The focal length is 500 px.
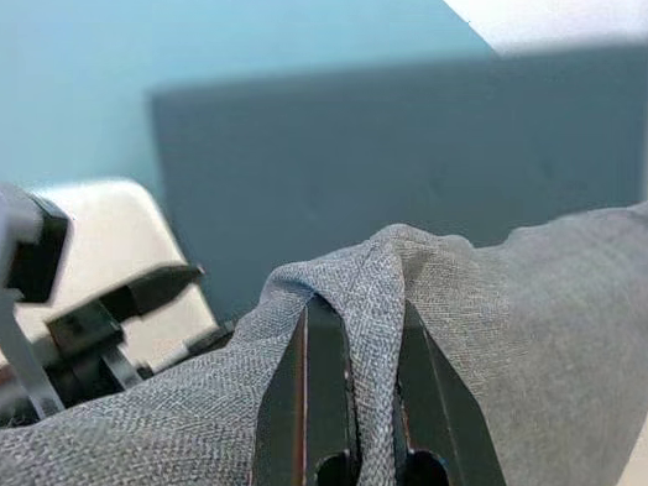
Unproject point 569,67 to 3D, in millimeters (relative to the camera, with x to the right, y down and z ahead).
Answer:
(403, -289, 825)

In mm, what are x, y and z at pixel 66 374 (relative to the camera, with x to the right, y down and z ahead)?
(-117, 59, 224)

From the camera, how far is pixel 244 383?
10.4 centimetres

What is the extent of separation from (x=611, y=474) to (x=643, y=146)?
3.015ft

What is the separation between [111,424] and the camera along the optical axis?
3.21 inches

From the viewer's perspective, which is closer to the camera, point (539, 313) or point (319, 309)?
point (319, 309)

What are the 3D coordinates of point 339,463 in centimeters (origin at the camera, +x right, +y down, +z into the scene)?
(0.2, 2.8, 6.5)

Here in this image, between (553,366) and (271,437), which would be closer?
(271,437)

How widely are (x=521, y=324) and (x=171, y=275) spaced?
0.548ft

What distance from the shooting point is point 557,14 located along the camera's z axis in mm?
885

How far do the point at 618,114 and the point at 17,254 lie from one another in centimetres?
95.5

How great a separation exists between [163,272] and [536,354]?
0.173 meters

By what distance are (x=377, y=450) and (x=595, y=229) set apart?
176 mm

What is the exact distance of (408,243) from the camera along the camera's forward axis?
125 millimetres

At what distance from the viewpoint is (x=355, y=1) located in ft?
2.671

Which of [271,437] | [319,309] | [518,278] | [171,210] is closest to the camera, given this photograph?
[271,437]

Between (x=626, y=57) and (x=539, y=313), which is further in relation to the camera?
(x=626, y=57)

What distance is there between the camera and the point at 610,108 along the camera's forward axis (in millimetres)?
863

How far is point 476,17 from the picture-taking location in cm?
86.5

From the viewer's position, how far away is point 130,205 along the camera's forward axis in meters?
0.714

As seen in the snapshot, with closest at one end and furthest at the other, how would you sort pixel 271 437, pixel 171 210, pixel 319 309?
1. pixel 271 437
2. pixel 319 309
3. pixel 171 210

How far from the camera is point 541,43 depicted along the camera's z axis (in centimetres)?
83.8
